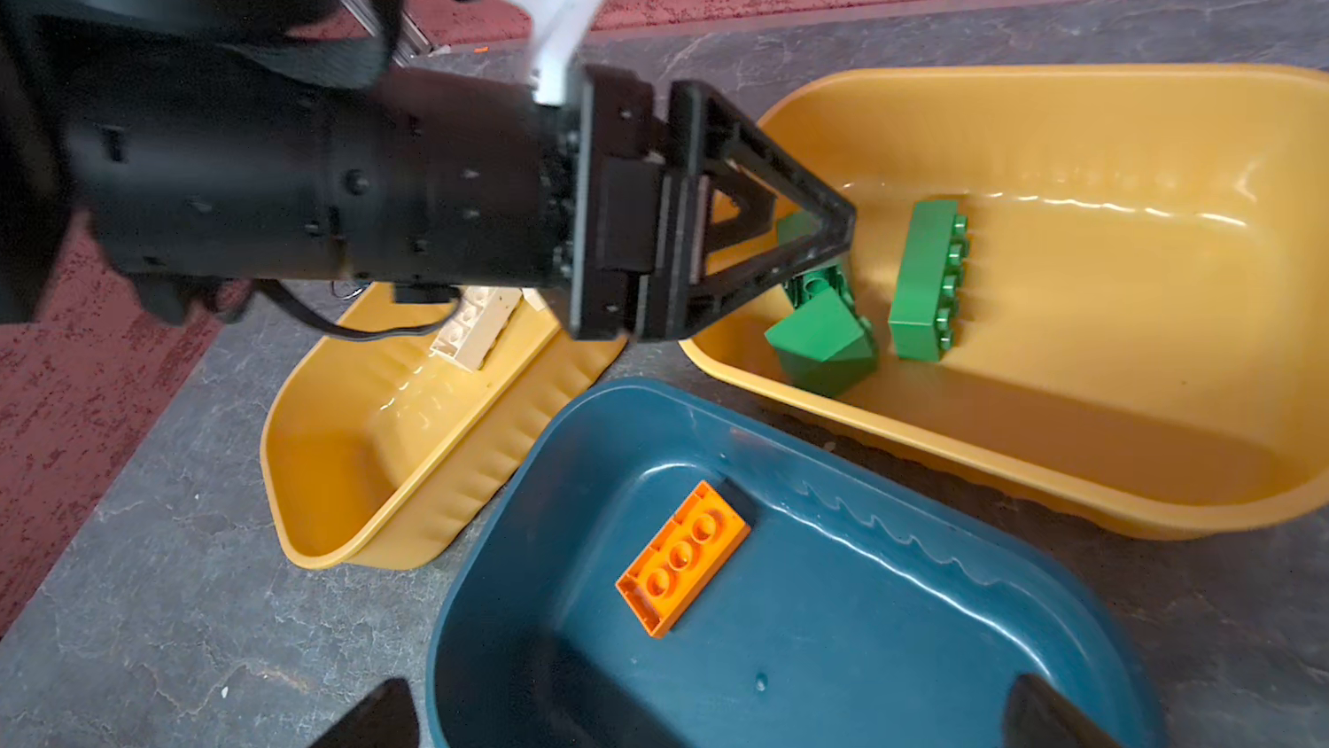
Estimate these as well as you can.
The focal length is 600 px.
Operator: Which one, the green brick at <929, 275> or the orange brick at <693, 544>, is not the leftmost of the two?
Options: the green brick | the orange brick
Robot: the green brick
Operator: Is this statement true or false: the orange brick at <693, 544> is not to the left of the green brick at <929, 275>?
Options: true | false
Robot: false
